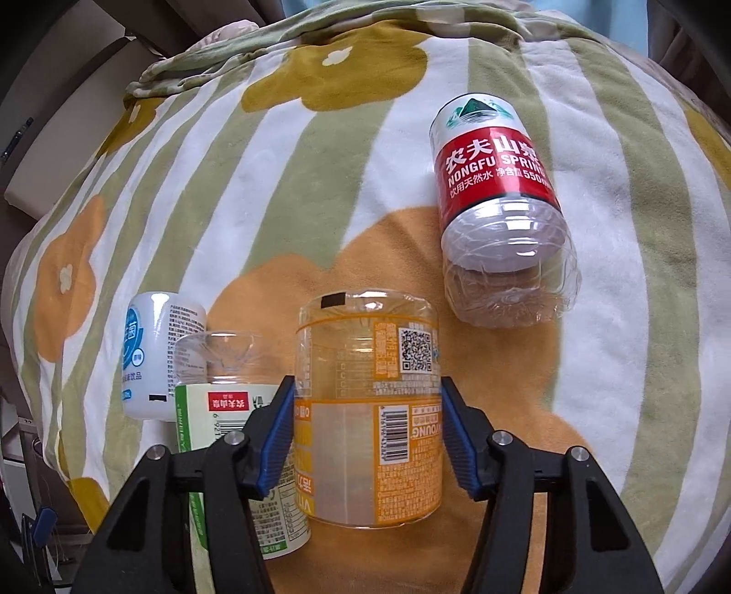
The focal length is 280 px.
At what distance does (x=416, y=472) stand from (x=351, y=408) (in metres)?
0.033

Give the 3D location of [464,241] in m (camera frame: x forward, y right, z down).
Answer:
(0.105, 0.040, -0.027)

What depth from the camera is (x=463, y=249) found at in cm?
10.5

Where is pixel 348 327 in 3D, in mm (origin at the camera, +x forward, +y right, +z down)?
(93, -5, 6)

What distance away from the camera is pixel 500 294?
0.104 metres

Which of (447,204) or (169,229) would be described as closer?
(447,204)

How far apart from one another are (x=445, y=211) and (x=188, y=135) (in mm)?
368

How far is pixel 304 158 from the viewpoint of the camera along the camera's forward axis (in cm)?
19.7

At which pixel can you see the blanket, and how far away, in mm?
(274, 192), 195 mm

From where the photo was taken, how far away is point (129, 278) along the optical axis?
222 millimetres

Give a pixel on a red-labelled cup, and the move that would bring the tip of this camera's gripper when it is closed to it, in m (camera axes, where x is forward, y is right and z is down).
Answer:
(498,206), offset (-0.034, 0.052, -0.077)

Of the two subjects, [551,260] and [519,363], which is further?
[519,363]

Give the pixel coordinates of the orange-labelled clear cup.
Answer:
(366, 411)

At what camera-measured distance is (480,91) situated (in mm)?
171

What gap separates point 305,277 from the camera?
16.7 centimetres

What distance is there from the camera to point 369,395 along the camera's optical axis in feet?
0.284

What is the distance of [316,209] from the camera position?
18.0 centimetres

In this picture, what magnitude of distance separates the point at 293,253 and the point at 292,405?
106mm

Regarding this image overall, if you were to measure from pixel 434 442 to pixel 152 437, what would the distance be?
0.212 meters

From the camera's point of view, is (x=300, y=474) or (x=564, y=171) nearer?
(x=300, y=474)
